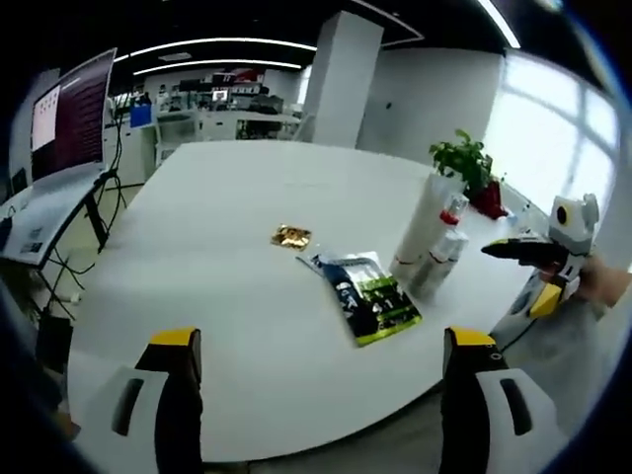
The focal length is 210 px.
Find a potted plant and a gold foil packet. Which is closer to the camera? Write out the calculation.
Potted plant: pixel (464, 158), depth ≈ 77.9 cm
Gold foil packet: pixel (288, 236), depth ≈ 38.9 cm
Compare the depths: 38.9 < 77.9
Closer: gold foil packet
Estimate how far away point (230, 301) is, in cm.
25.2
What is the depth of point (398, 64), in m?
2.475
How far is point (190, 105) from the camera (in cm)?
329.4
